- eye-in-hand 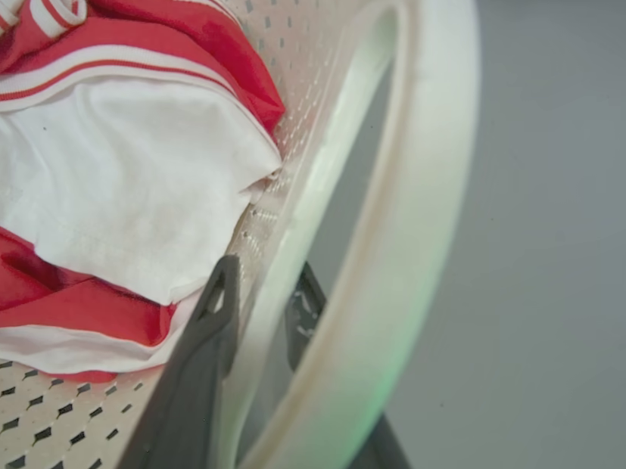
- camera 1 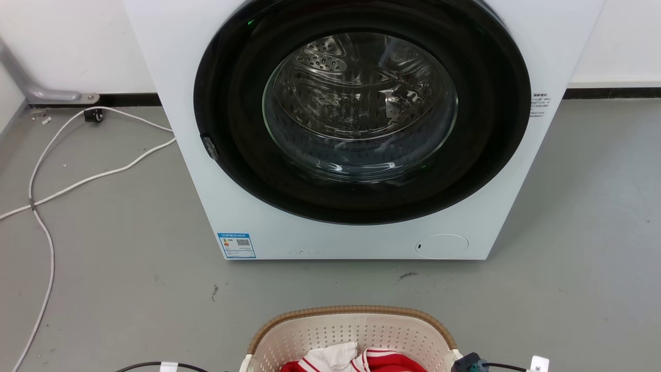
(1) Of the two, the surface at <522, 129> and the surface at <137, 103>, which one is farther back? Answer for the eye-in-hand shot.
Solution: The surface at <522, 129>, by depth.
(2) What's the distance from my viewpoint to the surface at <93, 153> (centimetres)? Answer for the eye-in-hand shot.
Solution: Depth: 16.8 cm.
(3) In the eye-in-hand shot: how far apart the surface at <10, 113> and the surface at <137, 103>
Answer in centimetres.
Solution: About 6.2 cm.
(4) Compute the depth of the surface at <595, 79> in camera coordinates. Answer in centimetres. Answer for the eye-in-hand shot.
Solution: Depth: 44.7 cm.
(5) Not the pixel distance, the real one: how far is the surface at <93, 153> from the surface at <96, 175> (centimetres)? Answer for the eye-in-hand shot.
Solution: The distance is about 1.1 cm.
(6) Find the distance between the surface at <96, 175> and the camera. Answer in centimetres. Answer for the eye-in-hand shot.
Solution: It's 17.1 cm away.
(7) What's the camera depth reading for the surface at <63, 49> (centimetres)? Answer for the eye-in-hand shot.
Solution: It's about 16.0 cm away.
